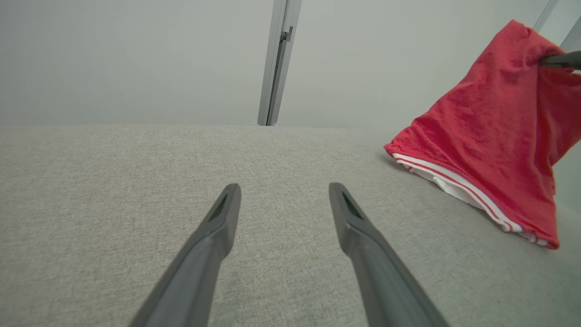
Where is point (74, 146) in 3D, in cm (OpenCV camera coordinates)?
(-23.0, -2.9, 22.5)

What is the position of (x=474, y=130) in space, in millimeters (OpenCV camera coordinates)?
(234, -56, 278)

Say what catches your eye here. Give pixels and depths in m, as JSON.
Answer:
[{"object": "striped hem", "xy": [459, 181], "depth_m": 0.280}]

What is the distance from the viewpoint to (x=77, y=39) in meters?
0.41

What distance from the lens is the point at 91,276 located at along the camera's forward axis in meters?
0.12

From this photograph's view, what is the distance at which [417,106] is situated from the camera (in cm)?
87.1

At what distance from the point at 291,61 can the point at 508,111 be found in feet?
1.63

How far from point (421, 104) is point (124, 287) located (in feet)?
3.36

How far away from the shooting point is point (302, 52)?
603 millimetres

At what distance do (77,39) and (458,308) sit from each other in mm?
701

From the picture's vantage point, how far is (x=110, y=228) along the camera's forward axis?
0.493 feet

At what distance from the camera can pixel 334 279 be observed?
6.09 inches

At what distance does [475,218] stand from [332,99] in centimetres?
56.0

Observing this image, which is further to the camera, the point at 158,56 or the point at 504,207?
the point at 158,56

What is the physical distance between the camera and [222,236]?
7.9 cm

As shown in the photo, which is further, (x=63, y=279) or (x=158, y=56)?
(x=158, y=56)

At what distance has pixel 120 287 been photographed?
122 mm

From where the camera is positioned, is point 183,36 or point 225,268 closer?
point 225,268
